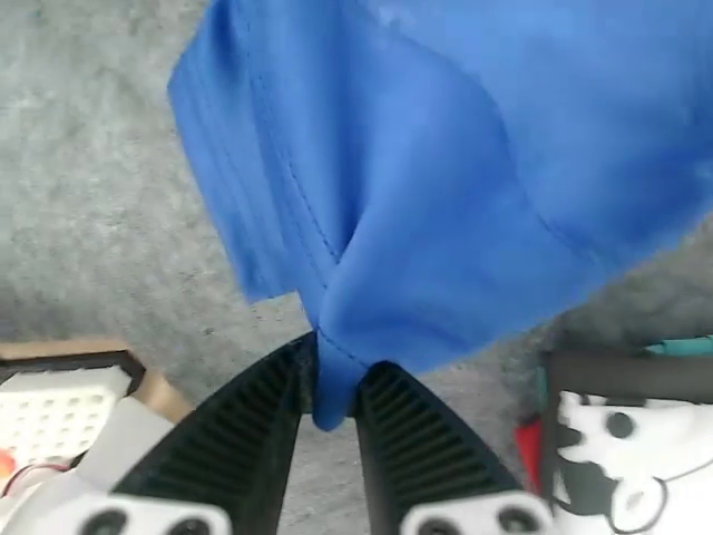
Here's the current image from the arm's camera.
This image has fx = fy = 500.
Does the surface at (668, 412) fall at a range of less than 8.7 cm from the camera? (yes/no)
no
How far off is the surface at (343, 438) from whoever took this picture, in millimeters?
approx. 256 mm
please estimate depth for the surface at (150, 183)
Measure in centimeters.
approx. 20.2 cm
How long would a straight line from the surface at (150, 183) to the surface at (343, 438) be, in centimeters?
approx. 15.2 cm
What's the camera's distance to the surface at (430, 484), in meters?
approx. 0.085 m
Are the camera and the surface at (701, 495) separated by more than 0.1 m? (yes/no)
yes
